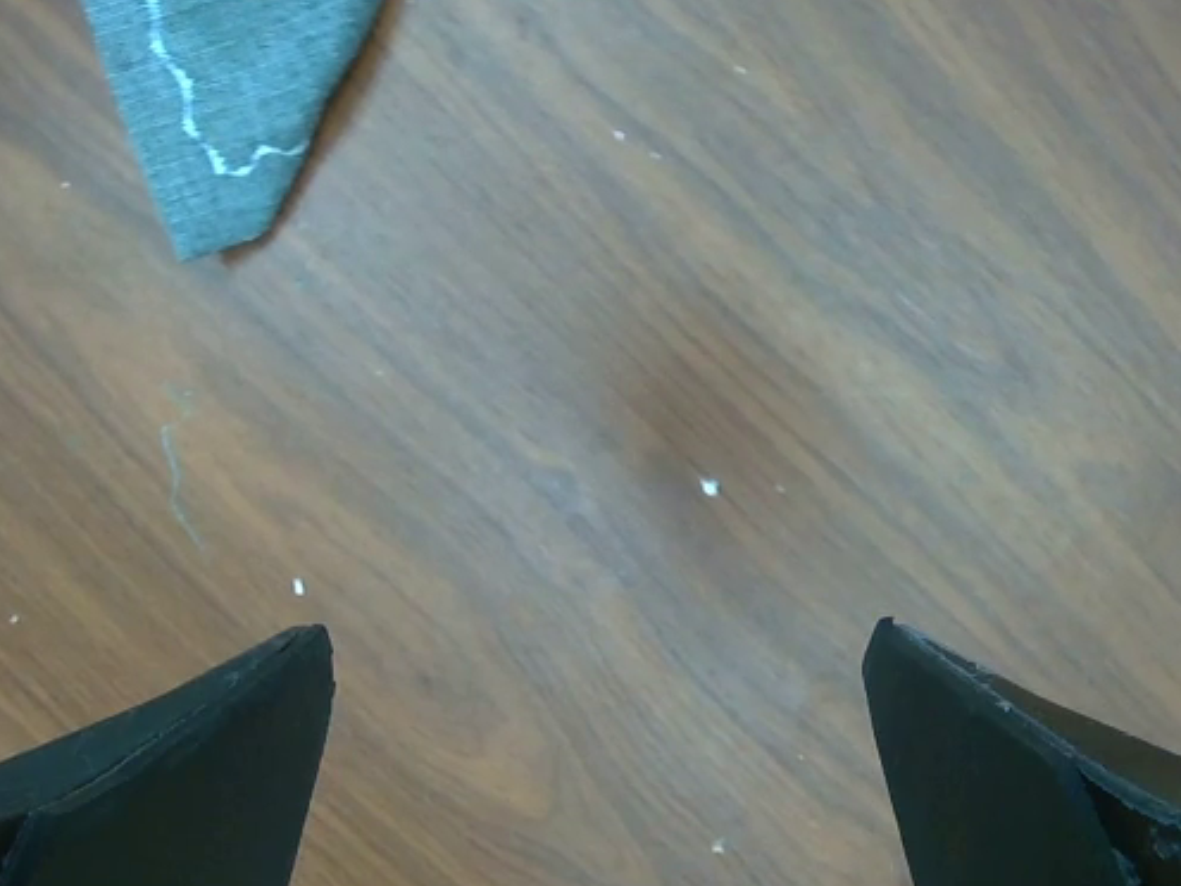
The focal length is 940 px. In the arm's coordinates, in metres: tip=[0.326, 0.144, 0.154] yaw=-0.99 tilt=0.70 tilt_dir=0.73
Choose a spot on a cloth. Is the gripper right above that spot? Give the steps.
Cloth: pixel (229, 41)
Spot straight below the gripper: (660, 502)
Offset right in the picture: about -0.119 m
Offset up in the picture: about 0.131 m
Picture right, in the arm's axes = (cos(yaw), sin(yaw)) = (cos(-0.99), sin(-0.99)) = (0.549, -0.836)
Picture up, in the arm's axes = (-sin(yaw), cos(yaw)) = (0.836, 0.549)
Move = offset right * picture right + offset up * picture up = -0.119 * (0.549, -0.836) + 0.131 * (0.836, 0.549) = (0.044, 0.171) m
New position = tip + move = (0.326, 0.144) + (0.044, 0.171) = (0.370, 0.315) m
Length of the move = sqrt(0.044^2 + 0.171^2) = 0.177 m
Lined up (within 0.02 m)? 0.177 >= 0.02, so no
